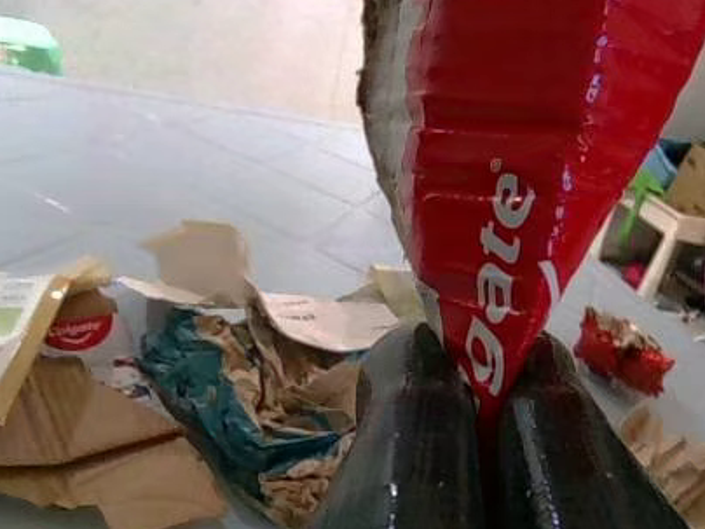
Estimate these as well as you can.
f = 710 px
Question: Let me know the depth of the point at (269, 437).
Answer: 276 millimetres

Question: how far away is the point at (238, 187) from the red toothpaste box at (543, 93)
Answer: 561 millimetres

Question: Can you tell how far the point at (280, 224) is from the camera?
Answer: 563 millimetres

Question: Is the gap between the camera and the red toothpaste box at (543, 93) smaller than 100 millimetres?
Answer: yes

